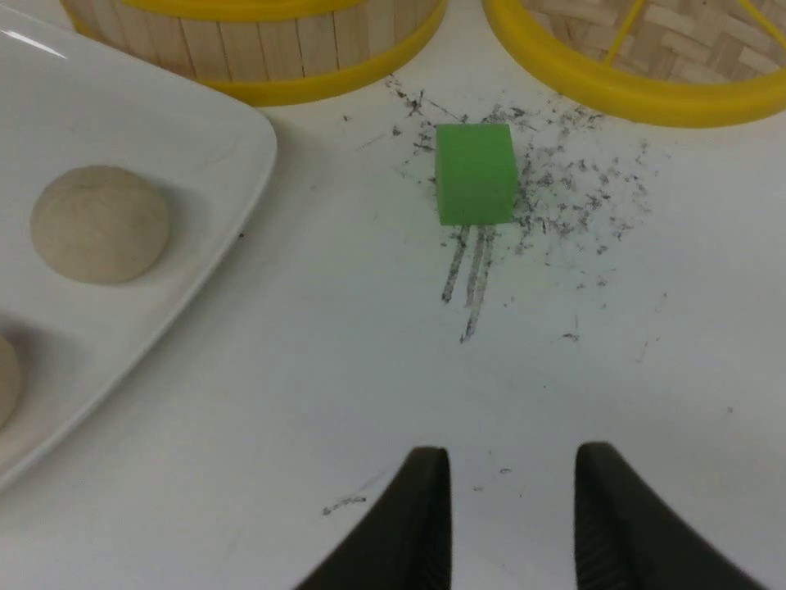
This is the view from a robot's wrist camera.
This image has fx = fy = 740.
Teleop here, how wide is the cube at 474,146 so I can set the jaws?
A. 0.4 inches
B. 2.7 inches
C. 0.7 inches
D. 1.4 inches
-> D
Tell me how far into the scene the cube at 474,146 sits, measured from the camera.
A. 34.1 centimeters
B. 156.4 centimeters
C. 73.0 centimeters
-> A
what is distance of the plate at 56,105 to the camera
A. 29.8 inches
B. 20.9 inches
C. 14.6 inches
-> C
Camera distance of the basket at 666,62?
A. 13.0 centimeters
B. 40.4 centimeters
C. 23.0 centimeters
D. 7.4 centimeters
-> B
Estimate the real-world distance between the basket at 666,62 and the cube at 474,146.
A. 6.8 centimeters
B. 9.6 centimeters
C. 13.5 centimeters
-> C
